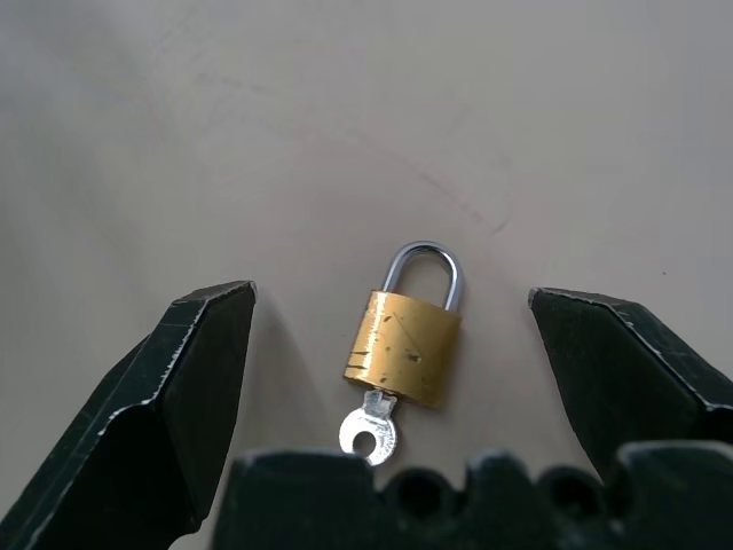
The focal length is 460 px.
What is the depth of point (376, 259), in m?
0.121
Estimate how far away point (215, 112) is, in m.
0.133
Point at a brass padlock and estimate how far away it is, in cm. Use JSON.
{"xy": [408, 335], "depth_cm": 10.3}
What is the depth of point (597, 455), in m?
0.076
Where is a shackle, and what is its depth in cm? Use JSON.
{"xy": [420, 246], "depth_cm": 11.8}
